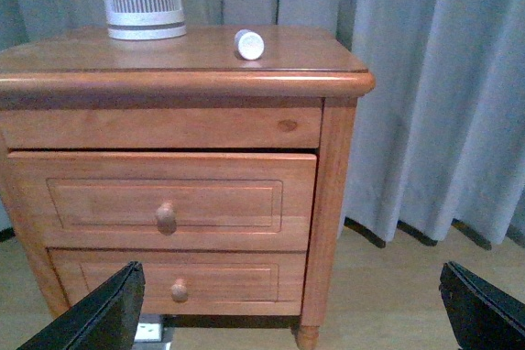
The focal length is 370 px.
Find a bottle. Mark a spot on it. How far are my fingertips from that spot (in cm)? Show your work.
Where the fingertips would meet: at (289, 276), depth ≈ 10.0 cm
Bottle: at (248, 44), depth ≈ 41.6 cm
Forward = object depth − fingertip depth = 41.6 − 10.0 = 31.6 cm
Right of the fingertips ≈ -2.1 cm
Down from the fingertips ≈ -19.4 cm
Straight-line distance = √(forward² + right² + down²) = √(31.6² + (-2.1)² + (-19.4)²) = 37.1 cm
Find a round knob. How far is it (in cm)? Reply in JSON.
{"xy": [166, 215], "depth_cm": 47.2}
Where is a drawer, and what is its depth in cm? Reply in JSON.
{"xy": [243, 200], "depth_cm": 46.6}
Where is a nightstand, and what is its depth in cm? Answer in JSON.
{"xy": [338, 153], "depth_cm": 44.1}
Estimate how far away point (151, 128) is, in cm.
42.7
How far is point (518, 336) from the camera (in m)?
0.074
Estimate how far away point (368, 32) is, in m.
0.664
